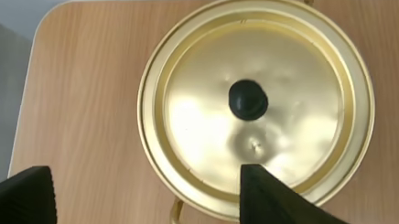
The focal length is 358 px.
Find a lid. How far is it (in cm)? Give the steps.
Pixel: (253, 110)
Endpoints: (140, 125), (369, 83)
Apparent size = sqrt((369 - 140)**2 + (125 - 83)**2) = 233 px
True size ~ 16.9 cm
Depth = focal length * true size / apparent size = 358 * 16.9 / 233 = 26.0 cm
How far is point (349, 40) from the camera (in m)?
0.253
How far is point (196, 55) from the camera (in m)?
0.282
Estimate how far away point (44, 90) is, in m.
0.396
